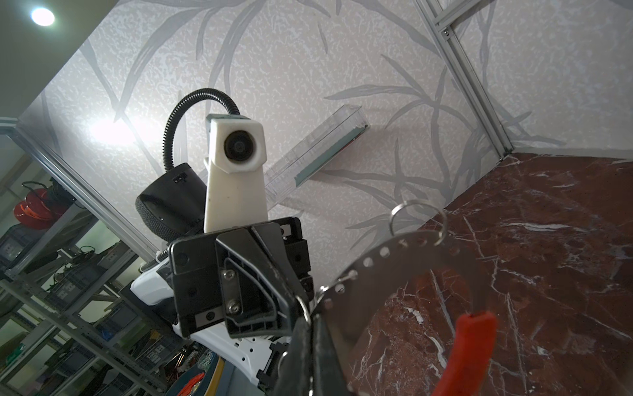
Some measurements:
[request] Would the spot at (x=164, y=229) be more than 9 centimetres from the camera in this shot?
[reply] yes
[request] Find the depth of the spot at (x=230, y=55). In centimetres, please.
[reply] I'd say 59.5 centimetres.
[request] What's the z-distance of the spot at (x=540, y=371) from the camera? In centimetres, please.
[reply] Close to 29.0 centimetres.
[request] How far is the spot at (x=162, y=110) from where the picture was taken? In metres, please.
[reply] 0.616 metres or so.
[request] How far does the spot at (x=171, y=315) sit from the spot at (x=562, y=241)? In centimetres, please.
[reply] I'd say 69.3 centimetres.
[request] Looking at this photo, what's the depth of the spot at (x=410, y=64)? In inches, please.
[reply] Estimated at 24.6 inches.
